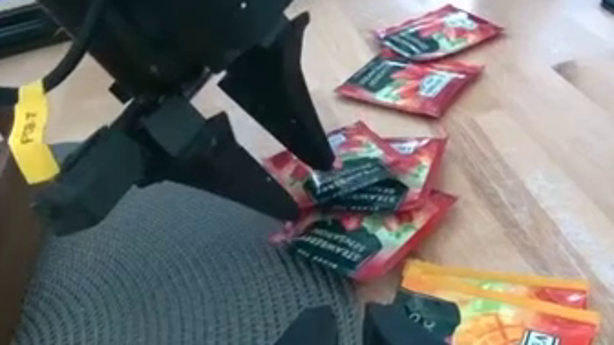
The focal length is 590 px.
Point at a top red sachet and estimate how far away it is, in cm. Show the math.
Location: (448, 30)
Edges: (382, 54), (482, 18)
Apparent size = √((482 - 382)² + (54 - 18)²) = 106 px
Actual size ≈ 8.1 cm
Depth = focal length · actual size / apparent size = 590 · 8.1 / 106 = 45.1 cm
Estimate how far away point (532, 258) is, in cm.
26.3
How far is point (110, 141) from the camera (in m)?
0.214
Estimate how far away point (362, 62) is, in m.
0.424
